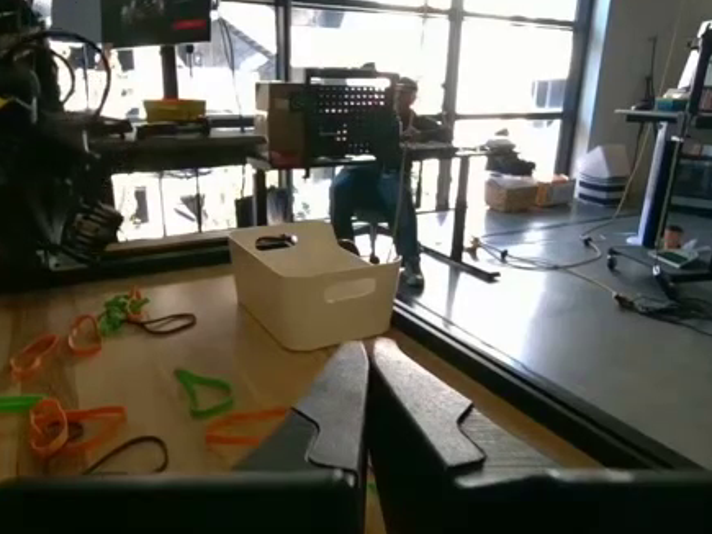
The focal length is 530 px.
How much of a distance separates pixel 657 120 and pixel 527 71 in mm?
1340

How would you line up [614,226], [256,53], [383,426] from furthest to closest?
[614,226]
[256,53]
[383,426]

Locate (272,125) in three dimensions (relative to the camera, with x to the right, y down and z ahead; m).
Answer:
(-0.382, -0.641, 2.394)

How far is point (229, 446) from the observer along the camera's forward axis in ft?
1.232

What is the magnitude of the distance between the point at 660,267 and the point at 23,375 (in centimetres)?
345.5

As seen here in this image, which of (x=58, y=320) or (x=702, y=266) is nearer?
(x=58, y=320)

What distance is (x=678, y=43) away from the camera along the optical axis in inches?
172.73

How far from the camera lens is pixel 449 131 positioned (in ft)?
9.718

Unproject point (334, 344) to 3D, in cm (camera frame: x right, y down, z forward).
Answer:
(-2.2, 7.8, 53.2)

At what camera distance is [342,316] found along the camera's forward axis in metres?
0.525

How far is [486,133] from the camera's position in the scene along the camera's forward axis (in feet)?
14.624

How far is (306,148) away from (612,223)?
10.372 feet

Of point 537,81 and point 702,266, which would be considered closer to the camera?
point 702,266

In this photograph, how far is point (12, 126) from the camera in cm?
51.0

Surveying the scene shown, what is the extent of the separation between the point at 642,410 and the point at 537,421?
6.064ft

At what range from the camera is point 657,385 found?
216.6 cm

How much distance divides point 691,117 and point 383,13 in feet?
6.412

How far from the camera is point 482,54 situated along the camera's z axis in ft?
13.703

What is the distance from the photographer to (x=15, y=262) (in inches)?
25.08

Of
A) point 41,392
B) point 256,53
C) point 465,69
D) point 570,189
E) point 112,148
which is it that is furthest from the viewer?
point 570,189

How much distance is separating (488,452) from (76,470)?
1.189ft

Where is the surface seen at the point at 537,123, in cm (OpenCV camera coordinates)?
(157.0, -124.4, 473.0)

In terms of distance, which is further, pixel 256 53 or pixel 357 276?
pixel 256 53
